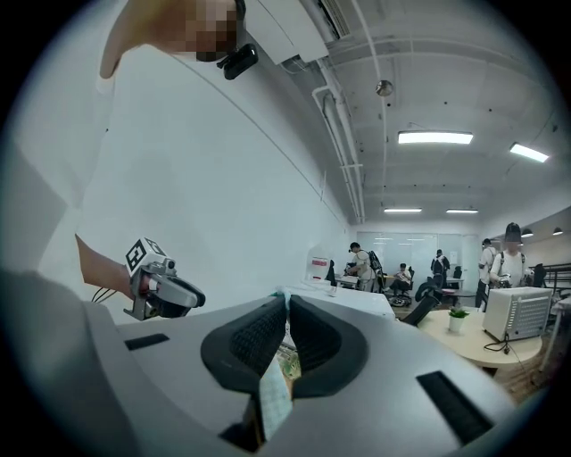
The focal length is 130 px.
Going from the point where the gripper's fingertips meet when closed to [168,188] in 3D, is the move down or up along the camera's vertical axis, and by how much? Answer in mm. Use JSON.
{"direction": "up", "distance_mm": 247}

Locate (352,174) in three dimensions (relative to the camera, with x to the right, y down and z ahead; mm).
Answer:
(1336, -1135, 2519)

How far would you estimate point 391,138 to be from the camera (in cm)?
210.7

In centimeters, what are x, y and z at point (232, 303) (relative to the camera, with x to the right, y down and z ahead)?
(-38.6, 51.6, 82.2)

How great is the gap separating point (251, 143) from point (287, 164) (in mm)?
514

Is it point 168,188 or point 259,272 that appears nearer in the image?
point 168,188

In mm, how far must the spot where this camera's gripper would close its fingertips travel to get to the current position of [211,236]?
753

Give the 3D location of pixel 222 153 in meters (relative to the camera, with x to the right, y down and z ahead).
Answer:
(-0.417, -0.478, 0.740)

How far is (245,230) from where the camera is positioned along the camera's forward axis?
0.937m

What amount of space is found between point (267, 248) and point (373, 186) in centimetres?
460.9

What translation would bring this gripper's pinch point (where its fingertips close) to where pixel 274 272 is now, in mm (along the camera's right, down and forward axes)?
(-123, 353, 1113)

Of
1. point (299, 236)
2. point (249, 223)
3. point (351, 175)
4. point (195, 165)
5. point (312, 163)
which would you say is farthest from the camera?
point (351, 175)

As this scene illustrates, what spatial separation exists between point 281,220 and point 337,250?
2.537 m

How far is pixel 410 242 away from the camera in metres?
3.805

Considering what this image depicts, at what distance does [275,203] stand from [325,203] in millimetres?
1452

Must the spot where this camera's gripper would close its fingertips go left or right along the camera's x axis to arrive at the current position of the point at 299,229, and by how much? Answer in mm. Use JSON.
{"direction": "right", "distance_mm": 140}

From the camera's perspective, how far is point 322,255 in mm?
1753

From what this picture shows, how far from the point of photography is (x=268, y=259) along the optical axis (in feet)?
3.771

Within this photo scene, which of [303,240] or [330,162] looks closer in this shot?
[303,240]

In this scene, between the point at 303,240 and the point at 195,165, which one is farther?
the point at 303,240

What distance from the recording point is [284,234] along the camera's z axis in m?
1.339

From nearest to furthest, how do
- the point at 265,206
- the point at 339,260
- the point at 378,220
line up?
the point at 265,206 → the point at 339,260 → the point at 378,220

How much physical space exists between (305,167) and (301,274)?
56.06 inches

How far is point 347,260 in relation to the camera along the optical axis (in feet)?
15.591

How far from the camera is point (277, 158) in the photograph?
1.201 m

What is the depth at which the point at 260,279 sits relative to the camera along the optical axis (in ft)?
3.525

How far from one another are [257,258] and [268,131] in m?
1.141
